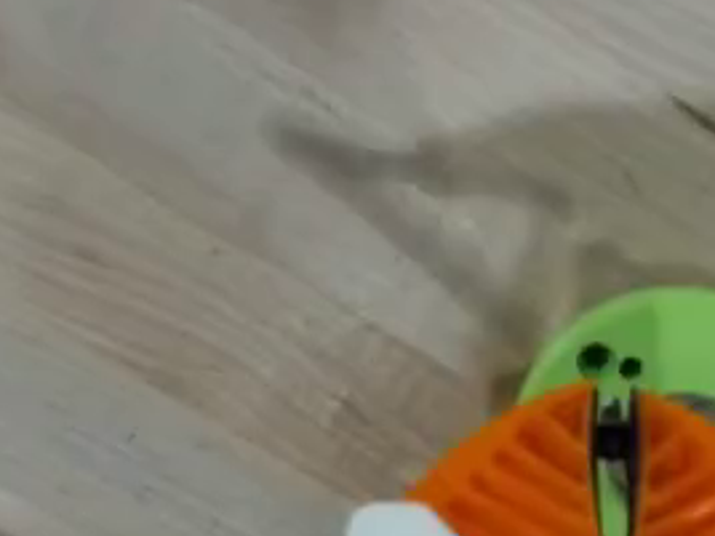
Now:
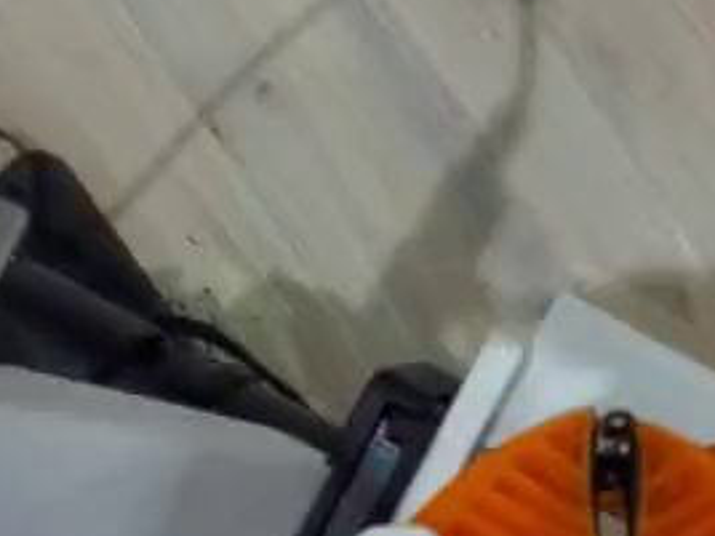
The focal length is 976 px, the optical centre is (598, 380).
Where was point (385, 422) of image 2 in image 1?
moved
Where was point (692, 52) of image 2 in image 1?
out of view
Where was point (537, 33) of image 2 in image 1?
out of view
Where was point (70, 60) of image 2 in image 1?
out of view
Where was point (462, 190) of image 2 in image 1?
out of view
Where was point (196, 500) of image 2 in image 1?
out of view
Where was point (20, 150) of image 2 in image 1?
out of view
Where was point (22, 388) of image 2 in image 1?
out of view
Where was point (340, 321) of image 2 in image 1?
out of view
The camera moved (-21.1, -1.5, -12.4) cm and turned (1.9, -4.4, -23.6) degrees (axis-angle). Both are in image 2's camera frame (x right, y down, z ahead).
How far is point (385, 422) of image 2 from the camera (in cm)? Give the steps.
In image 1: it moved, so can't triangulate
Depth ≈ 21.5 cm
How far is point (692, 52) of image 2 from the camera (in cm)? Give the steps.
In image 1: out of view, so can't triangulate
Depth ≈ 38.8 cm
